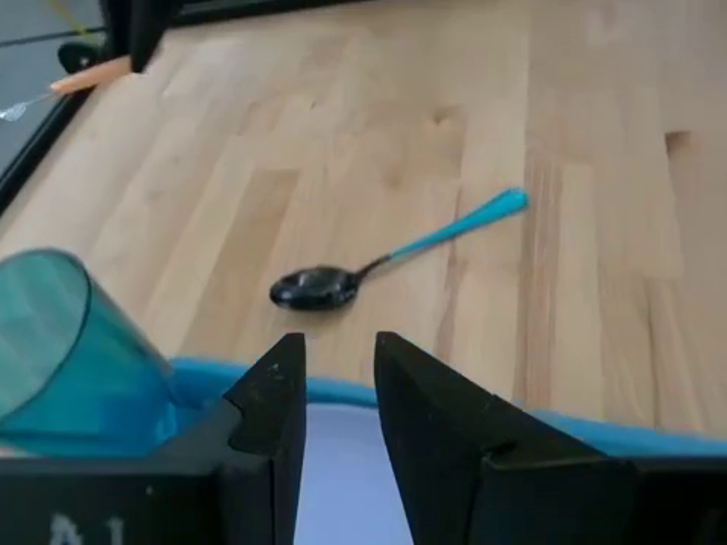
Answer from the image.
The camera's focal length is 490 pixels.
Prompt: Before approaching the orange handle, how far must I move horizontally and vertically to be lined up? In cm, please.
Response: left by 15.3 / up by 7.8

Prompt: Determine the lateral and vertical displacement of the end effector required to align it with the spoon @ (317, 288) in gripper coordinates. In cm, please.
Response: right by 0.4 / down by 7.0

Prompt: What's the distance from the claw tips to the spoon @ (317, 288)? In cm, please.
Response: 23.8

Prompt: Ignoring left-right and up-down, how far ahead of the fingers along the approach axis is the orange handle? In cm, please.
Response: 31.7

